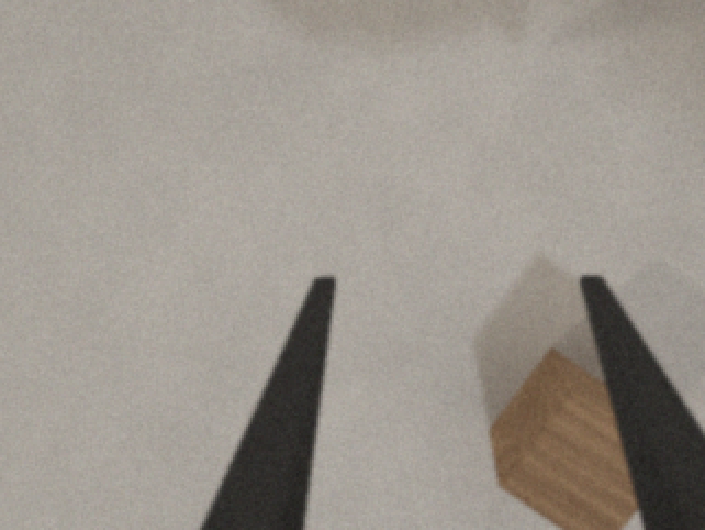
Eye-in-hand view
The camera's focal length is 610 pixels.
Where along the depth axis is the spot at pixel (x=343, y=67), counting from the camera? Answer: Roughly 23.9 cm
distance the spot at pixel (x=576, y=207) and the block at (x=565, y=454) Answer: Roughly 9.3 cm
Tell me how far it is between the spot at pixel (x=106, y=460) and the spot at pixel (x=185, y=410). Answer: Roughly 4.2 cm
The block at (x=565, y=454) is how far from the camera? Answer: Roughly 21.0 cm
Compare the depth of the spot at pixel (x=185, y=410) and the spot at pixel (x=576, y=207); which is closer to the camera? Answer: The spot at pixel (x=576, y=207)
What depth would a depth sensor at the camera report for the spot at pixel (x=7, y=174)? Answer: Roughly 26.7 cm
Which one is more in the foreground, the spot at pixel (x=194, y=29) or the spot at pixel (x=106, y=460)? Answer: The spot at pixel (x=194, y=29)
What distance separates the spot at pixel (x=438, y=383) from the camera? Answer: Roughly 25.9 cm
